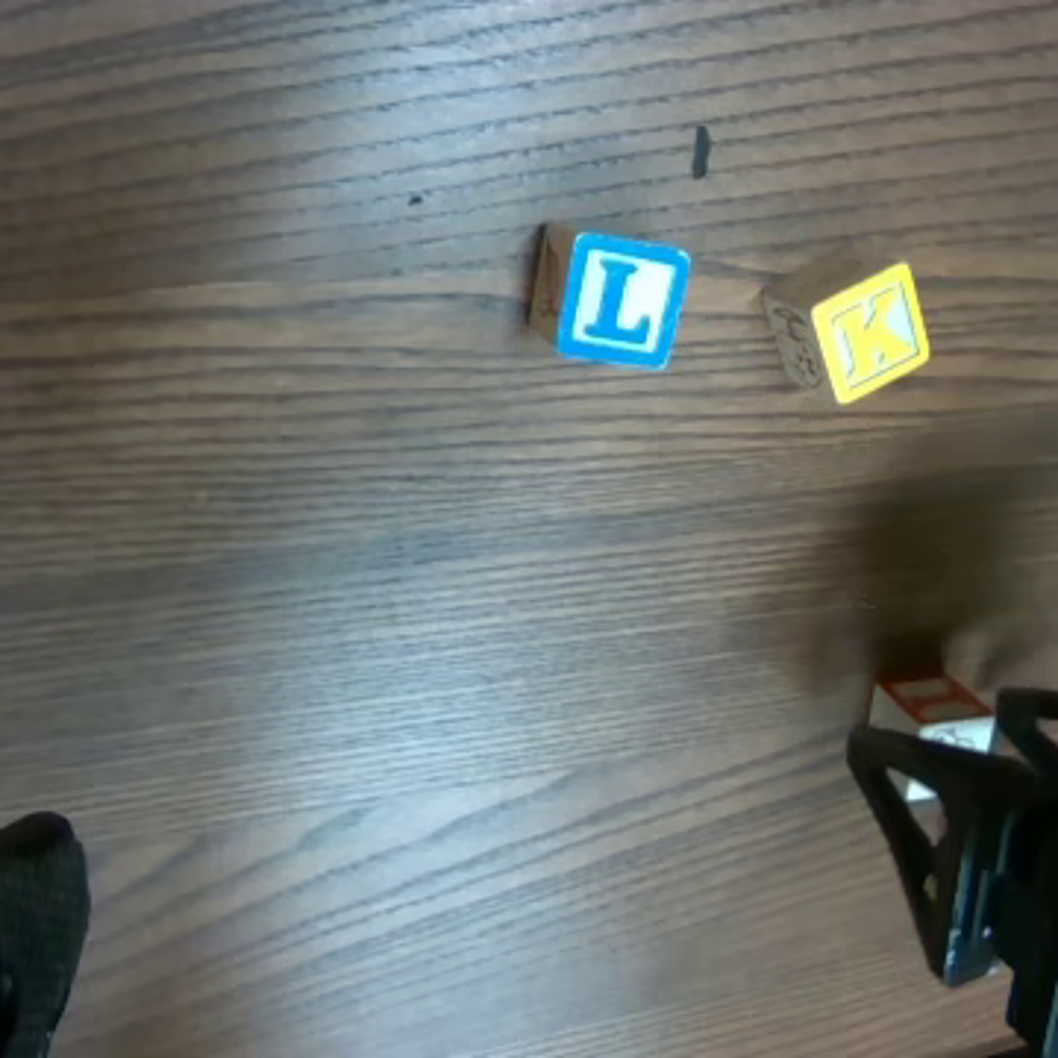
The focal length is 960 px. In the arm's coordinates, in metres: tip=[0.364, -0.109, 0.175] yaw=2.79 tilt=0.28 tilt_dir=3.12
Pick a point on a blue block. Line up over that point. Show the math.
Blue block: pixel (618, 304)
Spot straight below the gripper: (390, 419)
Error right in the image: about 0.055 m
Error up in the image: about 0.034 m
Image right, in the arm's axes = (cos(yaw), sin(yaw)) = (cos(2.79), sin(2.79)) = (-0.939, 0.344)
Image up, in the arm's axes = (-sin(yaw), cos(yaw)) = (-0.344, -0.939)
Move = error right * image right + error up * image up = 0.055 * (-0.939, 0.344) + 0.034 * (-0.344, -0.939) = (-0.063, -0.013) m
Goal = tip + move = (0.364, -0.109) + (-0.063, -0.013) = (0.301, -0.122) m
Length of the move = sqrt((-0.063)^2 + (-0.013)^2) = 0.064 m
Lined up already (within 0.02 m)? 0.064 >= 0.02, so no
